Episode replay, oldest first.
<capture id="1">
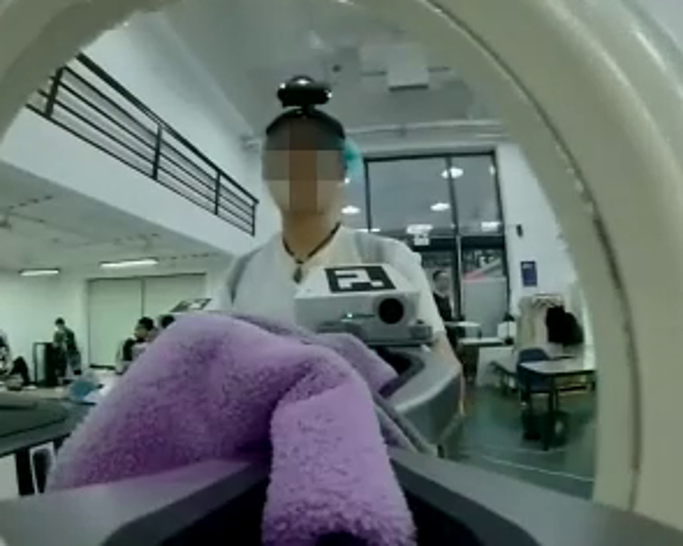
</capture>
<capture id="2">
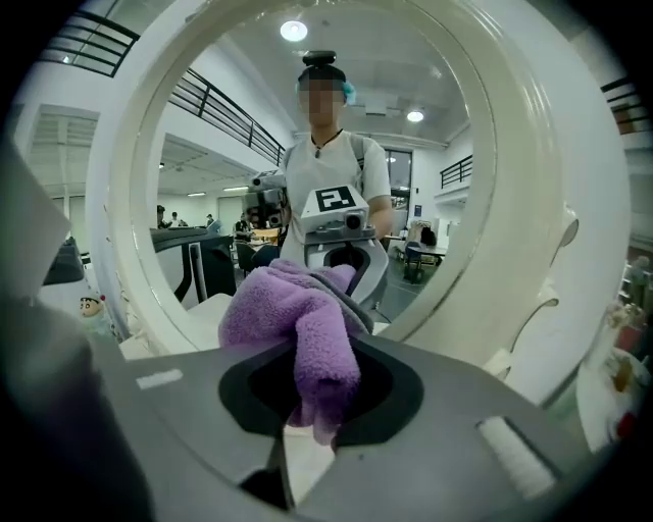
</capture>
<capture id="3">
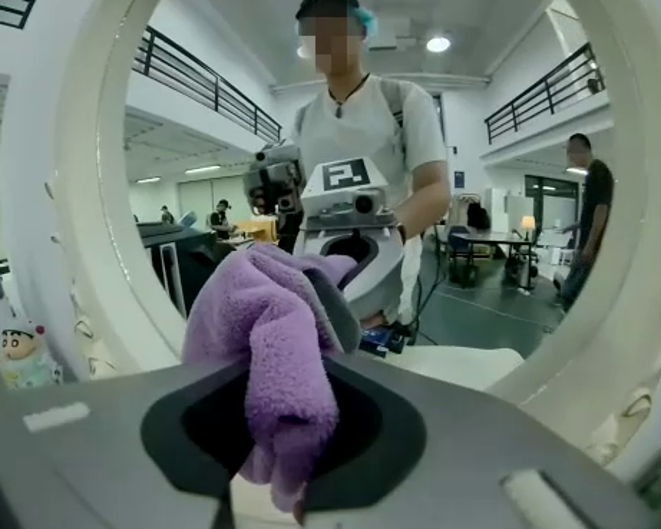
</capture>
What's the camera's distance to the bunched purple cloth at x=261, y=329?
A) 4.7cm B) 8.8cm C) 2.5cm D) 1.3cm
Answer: B
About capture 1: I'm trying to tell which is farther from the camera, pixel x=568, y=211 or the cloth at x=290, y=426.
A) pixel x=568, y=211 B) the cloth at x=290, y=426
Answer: A
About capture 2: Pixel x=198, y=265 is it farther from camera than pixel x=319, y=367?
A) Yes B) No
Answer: A
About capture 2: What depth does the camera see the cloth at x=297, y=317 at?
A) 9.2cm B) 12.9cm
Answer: A
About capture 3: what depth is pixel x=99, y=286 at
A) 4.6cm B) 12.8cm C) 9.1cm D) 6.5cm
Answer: B
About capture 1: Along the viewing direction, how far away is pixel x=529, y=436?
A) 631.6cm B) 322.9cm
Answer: B
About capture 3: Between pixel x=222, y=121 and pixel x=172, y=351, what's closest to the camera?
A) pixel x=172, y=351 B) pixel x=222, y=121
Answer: A
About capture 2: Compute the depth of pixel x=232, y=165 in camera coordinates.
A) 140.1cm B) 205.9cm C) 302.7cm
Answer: C
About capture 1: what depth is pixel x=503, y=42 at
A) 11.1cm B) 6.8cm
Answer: A
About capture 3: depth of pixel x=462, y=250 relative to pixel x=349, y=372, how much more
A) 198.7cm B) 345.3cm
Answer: B
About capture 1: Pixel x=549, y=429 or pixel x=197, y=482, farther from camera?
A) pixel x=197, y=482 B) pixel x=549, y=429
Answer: B
